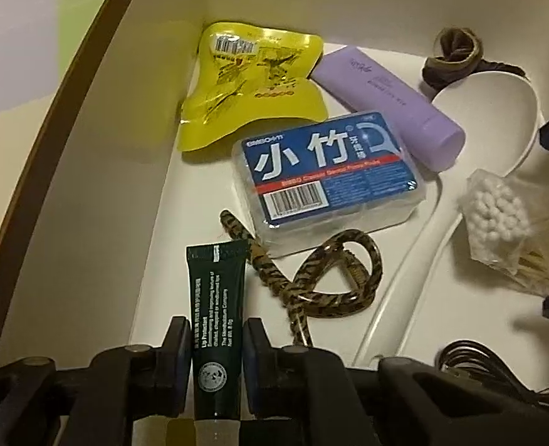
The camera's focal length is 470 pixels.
Input: At what distance from the camera does the point at (72, 10) appear? Roughly is fine.
Output: Somewhere near 31 centimetres.
Input: Say how far the point at (452, 113) is from the point at (26, 93). Roughly is fine.
Output: I'd say 27 centimetres.
Input: Please give distance of the point at (454, 396) from the point at (221, 342). Roughly is fine.
Output: Close to 9 centimetres.
